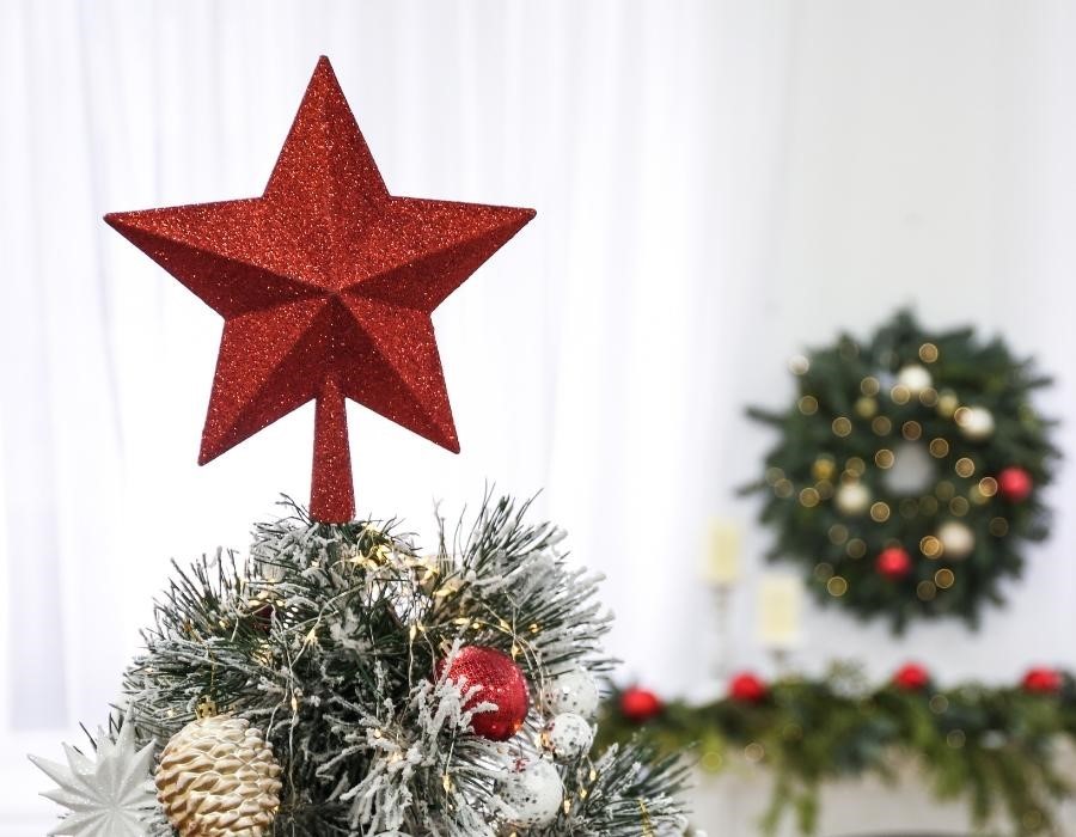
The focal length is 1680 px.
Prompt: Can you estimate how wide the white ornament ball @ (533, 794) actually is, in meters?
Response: Approximately 0.041 meters

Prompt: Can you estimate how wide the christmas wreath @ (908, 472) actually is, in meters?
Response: Approximately 0.499 meters

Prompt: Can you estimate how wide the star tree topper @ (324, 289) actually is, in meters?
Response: Approximately 0.252 meters

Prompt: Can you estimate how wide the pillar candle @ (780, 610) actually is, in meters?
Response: Approximately 0.062 meters

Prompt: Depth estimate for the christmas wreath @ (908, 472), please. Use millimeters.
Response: Approximately 2713 millimeters

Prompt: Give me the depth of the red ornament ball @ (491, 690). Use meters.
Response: Approximately 0.935 meters

